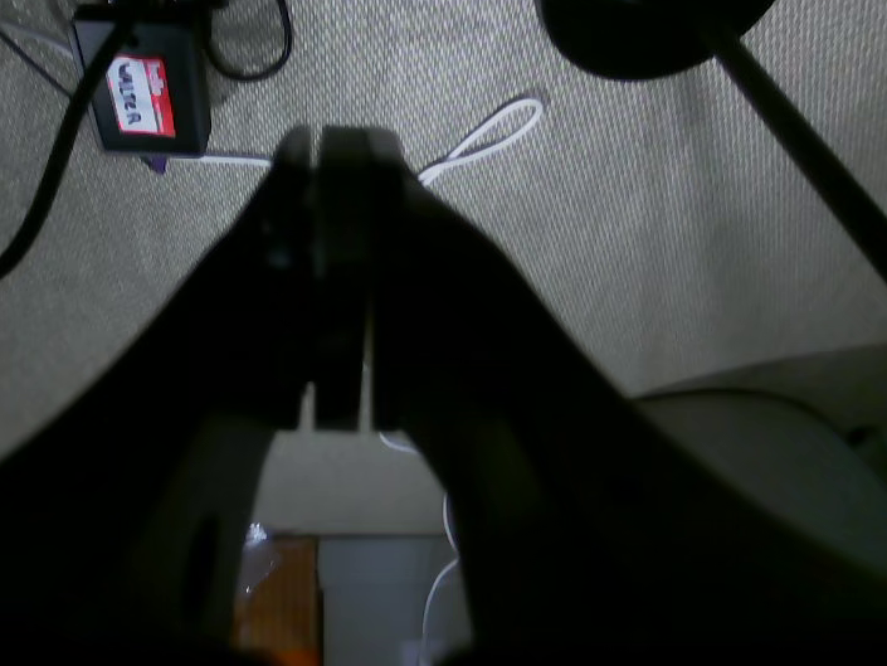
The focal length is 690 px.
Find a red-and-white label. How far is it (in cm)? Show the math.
Location: (140, 93)
Edge pixels: (133, 57), (145, 134)
Span in pixels = √((145 − 133)² + (134 − 57)²) = 78 px
Real span ≈ 7.0 cm
Distance = focal length × real span / span in pixels = 690 × 7.0 / 78 = 61.9 cm
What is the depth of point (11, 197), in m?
0.753
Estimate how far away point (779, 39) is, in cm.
63.6
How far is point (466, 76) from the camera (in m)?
0.664
